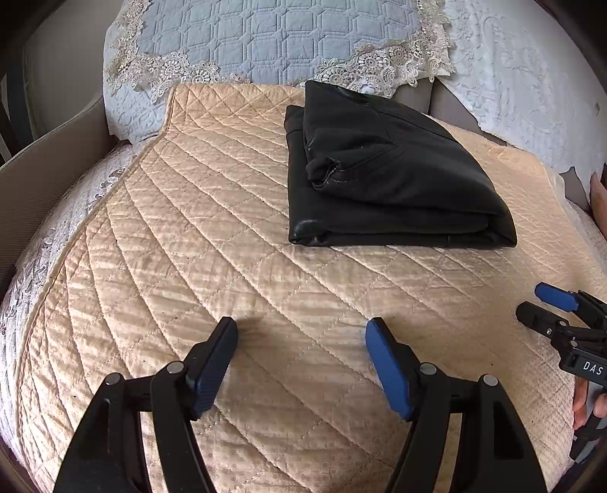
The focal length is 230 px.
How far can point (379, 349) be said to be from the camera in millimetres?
90

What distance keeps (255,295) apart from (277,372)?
0.142 feet

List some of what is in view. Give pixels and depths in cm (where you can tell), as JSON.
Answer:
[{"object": "black leather-like garment", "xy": [386, 182], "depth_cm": 12.7}, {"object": "lace-edged blue cushion", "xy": [273, 34]}, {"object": "peach quilted cover", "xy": [182, 242], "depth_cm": 14.4}]

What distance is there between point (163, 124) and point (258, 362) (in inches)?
14.98

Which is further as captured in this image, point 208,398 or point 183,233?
point 183,233

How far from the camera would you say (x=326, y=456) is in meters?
0.070

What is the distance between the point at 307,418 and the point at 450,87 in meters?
0.585

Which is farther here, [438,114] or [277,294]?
[438,114]

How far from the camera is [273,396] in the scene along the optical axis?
3.43 inches

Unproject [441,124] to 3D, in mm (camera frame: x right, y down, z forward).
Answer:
(282, -268, 341)

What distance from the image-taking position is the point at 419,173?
0.127 m

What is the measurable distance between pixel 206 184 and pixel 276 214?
0.081 m

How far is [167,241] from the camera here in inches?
5.68

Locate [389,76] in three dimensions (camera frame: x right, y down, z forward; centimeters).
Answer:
(15.6, -31.7, 28.9)

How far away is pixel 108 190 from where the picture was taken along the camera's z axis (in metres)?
0.205

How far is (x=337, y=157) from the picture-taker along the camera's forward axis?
124 millimetres

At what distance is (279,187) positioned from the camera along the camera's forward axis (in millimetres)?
195

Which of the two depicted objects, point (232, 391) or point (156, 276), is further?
point (156, 276)
